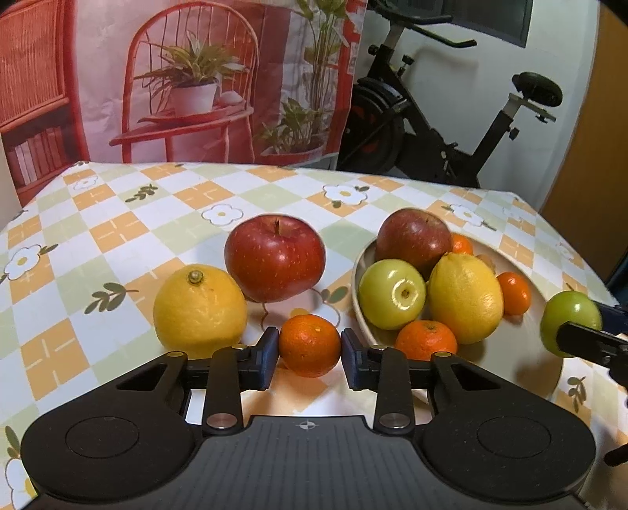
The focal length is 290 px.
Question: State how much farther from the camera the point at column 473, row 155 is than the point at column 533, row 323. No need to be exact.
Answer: 75 cm

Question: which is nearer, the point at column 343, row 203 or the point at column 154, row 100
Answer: the point at column 343, row 203

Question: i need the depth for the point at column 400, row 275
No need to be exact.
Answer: 18 cm

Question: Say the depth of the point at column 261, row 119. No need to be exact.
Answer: 88 cm

